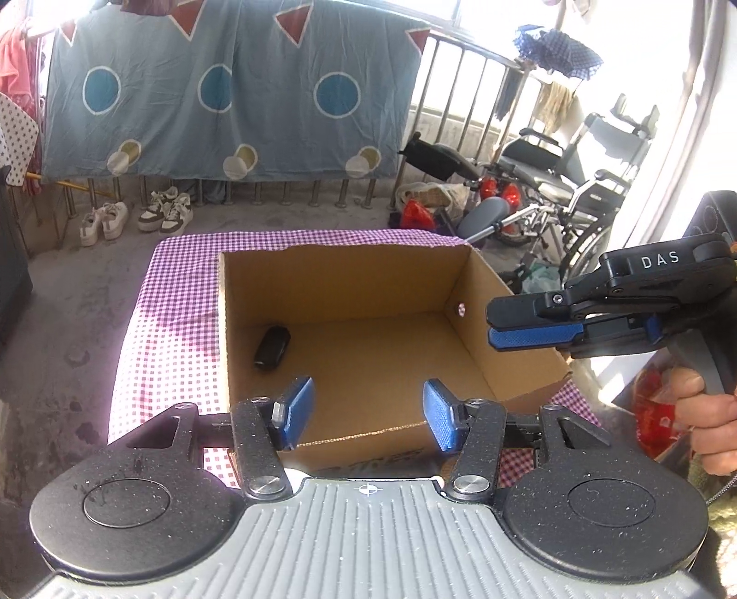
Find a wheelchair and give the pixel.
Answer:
(567, 184)

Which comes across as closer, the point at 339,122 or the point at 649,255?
the point at 649,255

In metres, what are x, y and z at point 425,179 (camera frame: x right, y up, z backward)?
(0.281, 0.652, -1.725)

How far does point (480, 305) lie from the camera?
0.404 m

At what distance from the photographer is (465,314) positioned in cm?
43.1

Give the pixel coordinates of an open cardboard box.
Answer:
(479, 295)

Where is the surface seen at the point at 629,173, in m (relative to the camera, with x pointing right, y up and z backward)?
(1.115, 0.562, -1.108)

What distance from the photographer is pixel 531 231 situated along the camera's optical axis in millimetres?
1120

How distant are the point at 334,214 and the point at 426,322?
1289 millimetres

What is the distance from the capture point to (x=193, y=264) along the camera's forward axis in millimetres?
448

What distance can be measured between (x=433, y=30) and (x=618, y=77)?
3.278 feet

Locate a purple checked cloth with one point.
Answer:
(180,277)

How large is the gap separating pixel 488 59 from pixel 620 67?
74.7 centimetres

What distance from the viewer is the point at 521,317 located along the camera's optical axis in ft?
0.536

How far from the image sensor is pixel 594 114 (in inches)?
50.30

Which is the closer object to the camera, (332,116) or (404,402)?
(404,402)

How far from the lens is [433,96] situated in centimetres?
143.1

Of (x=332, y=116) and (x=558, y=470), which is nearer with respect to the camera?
(x=558, y=470)

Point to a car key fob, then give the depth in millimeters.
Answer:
(273, 347), 356 millimeters

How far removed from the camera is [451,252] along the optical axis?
1.343 ft

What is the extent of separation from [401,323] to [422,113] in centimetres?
141.6
